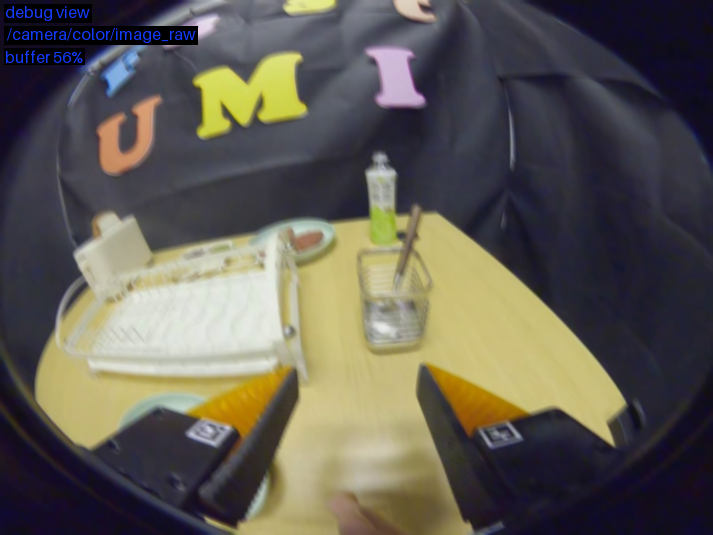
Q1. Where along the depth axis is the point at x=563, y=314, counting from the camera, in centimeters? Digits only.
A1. 58.9

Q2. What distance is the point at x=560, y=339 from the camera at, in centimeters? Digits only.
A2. 23.1

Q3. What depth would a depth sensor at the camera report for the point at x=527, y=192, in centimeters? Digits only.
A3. 68.1

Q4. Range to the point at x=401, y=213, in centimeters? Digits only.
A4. 79.5

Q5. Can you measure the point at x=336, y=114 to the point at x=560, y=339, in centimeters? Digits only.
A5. 78.9

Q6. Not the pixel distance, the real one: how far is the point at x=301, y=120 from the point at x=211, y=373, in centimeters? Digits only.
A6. 72.5

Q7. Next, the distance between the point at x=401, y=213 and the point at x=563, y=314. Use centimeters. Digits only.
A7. 67.1

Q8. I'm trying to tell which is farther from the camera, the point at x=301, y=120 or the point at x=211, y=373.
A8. point at x=301, y=120

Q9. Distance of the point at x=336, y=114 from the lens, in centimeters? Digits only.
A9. 60.0

